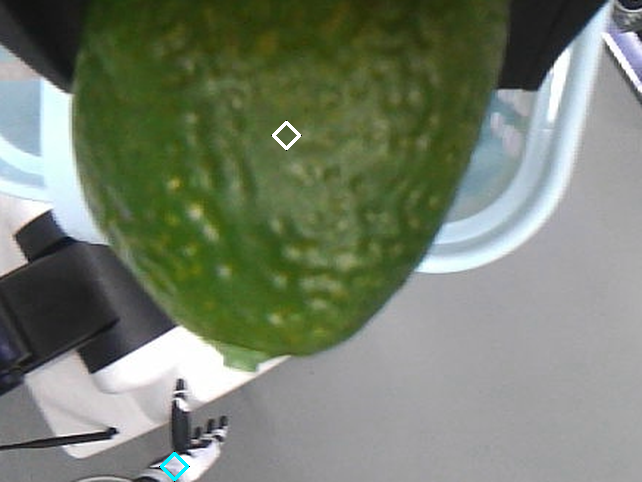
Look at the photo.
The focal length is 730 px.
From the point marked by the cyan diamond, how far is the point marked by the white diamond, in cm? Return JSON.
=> {"value_cm": 91.4}
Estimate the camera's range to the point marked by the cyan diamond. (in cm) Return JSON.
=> {"value_cm": 92.6}
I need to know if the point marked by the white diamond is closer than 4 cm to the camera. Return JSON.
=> {"value": false}
